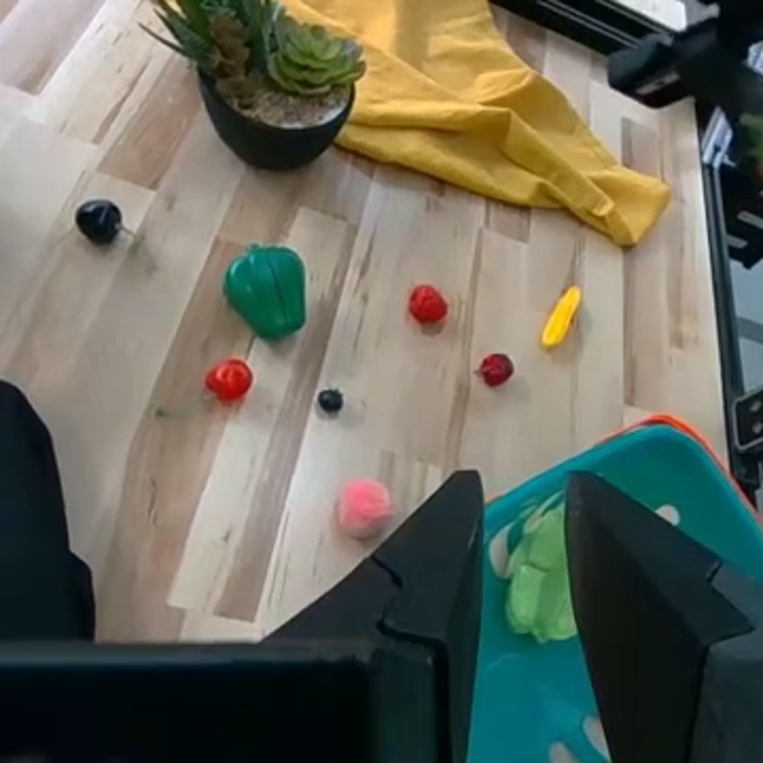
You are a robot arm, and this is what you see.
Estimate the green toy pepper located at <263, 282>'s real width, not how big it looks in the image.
roughly 4.5 cm

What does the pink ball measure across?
roughly 3.0 cm

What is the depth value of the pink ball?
roughly 38.1 cm

